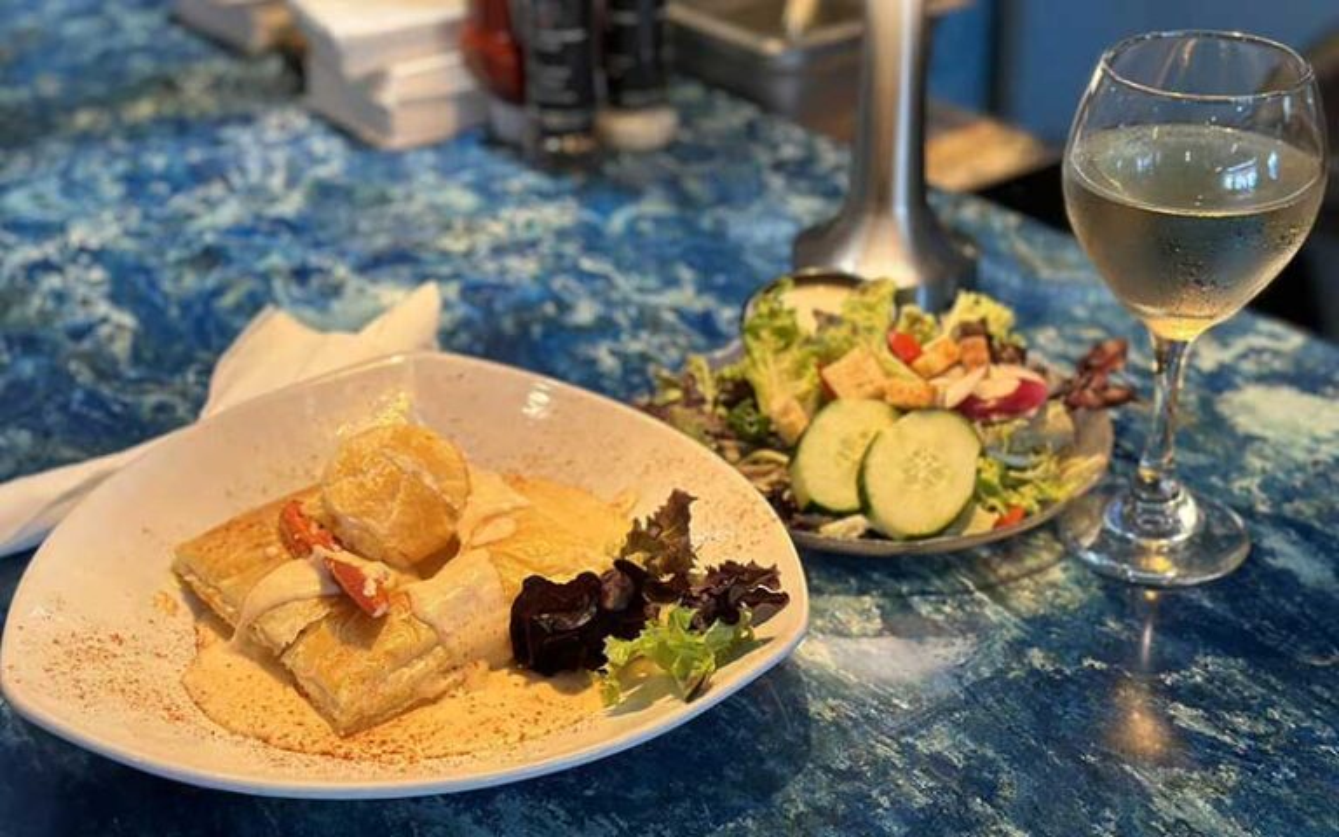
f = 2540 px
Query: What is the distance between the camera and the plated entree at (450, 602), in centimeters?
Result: 77.7
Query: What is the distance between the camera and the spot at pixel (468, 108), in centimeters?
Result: 129.2
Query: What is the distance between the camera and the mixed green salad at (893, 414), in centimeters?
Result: 86.6
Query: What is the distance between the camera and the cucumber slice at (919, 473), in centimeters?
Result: 84.7
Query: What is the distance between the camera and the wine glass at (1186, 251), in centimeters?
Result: 80.5
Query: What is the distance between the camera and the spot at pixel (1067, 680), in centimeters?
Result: 81.5
